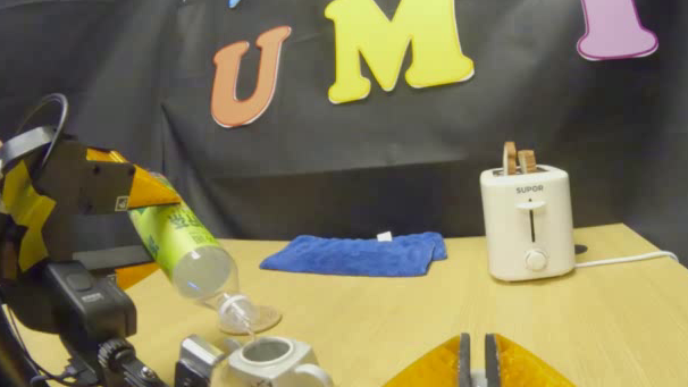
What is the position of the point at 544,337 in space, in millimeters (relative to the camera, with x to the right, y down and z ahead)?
(177, 162, 280)

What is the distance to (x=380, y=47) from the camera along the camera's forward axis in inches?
30.14

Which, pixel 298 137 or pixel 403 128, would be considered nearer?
pixel 403 128

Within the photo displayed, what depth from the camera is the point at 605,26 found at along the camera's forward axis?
44.7 cm

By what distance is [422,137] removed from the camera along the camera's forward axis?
726mm

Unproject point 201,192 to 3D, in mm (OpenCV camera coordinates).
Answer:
(-492, 1, 1159)

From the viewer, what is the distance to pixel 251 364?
0.23 m

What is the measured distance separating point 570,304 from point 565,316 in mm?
30

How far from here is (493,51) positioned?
61.2 cm

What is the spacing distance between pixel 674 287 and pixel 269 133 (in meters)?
0.95

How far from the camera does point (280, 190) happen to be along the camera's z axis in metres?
0.95

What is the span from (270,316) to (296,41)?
0.78 m

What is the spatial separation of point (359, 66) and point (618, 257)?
70.3cm

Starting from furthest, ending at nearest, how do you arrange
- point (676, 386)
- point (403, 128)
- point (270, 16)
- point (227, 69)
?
point (227, 69) → point (270, 16) → point (403, 128) → point (676, 386)

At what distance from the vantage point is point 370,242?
746mm

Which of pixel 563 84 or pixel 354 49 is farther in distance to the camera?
pixel 354 49

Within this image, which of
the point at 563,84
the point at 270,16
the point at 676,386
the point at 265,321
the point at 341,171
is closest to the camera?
the point at 676,386

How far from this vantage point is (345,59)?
82.0cm

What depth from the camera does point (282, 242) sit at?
3.090ft

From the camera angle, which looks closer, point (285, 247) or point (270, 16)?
point (285, 247)

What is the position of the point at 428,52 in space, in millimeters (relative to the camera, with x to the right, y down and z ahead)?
(161, -339, 698)

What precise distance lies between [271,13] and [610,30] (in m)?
0.92

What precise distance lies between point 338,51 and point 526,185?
622 mm
